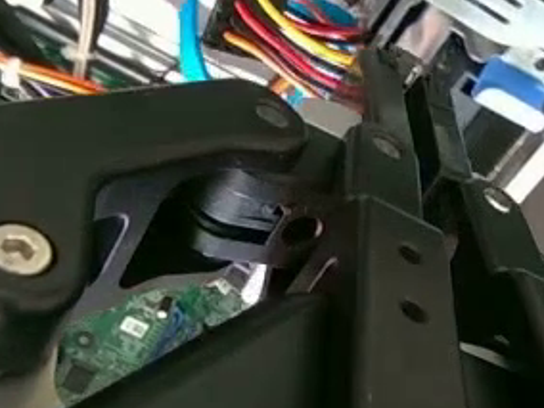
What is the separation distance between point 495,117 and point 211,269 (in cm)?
8.8

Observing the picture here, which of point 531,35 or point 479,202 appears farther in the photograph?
point 531,35

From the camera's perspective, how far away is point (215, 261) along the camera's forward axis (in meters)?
0.12

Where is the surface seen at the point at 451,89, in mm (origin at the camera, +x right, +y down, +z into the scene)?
(41, -27, 171)

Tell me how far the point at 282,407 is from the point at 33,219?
0.03 m

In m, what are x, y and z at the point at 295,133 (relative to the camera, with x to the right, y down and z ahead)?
(0.004, -0.011, 0.114)

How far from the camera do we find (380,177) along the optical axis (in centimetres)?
11.6

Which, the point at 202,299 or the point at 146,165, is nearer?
the point at 146,165

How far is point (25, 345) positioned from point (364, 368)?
0.105 feet

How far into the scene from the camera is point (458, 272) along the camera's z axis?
116mm

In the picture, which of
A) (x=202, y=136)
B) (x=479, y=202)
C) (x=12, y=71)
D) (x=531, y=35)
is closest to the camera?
(x=202, y=136)

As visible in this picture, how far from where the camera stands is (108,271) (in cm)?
10.4

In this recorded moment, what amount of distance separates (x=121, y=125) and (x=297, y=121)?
0.03 metres

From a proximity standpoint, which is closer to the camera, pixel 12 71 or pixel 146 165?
pixel 146 165

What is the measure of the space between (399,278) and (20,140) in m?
0.05

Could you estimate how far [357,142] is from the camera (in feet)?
0.40

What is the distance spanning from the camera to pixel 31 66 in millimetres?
238

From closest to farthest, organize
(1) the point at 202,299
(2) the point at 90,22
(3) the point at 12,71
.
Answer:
1. (3) the point at 12,71
2. (2) the point at 90,22
3. (1) the point at 202,299

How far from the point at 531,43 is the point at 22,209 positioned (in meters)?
0.11

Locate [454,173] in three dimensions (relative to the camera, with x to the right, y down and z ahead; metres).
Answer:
(0.033, -0.006, 0.133)

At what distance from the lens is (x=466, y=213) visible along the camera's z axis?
120 millimetres

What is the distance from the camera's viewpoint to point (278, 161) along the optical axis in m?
0.11

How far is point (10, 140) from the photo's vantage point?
0.09 meters
